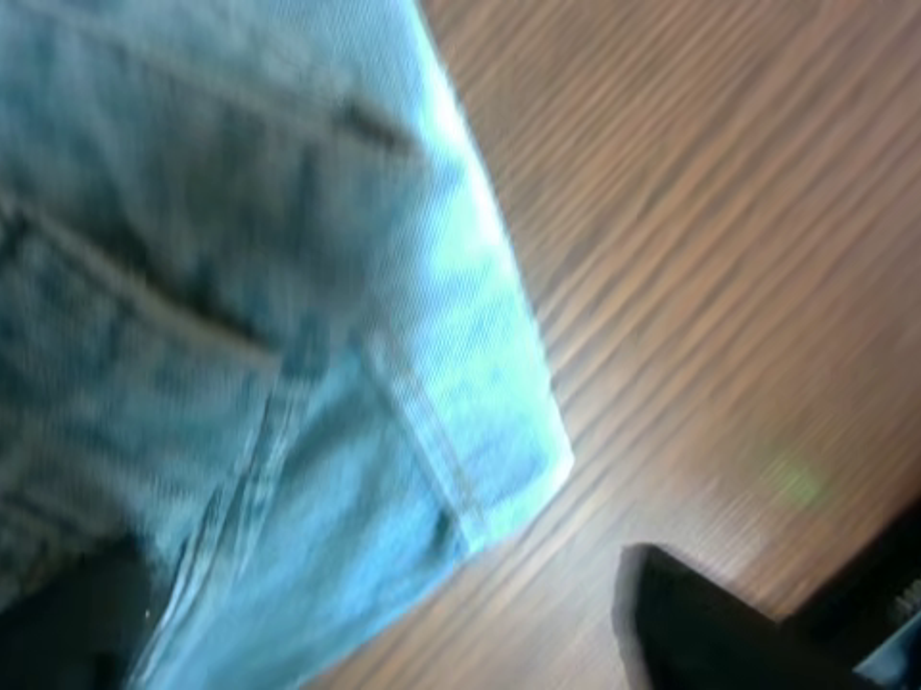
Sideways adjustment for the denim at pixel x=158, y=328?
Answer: 0.047 m to the left
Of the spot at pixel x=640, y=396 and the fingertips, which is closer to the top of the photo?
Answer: The spot at pixel x=640, y=396
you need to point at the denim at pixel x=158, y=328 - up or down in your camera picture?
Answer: Up
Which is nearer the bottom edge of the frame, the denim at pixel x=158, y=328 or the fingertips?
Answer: The fingertips
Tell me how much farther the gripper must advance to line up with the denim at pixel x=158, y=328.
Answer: About 0.044 m
